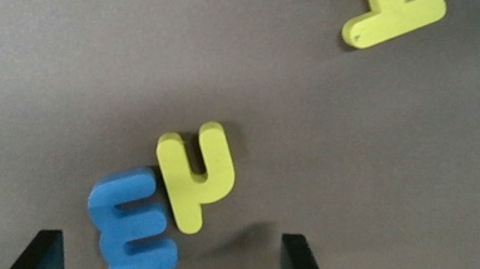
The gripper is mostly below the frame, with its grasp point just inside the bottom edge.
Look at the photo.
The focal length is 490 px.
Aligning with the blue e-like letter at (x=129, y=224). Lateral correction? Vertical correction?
0.5 inches to the left and 0.6 inches up
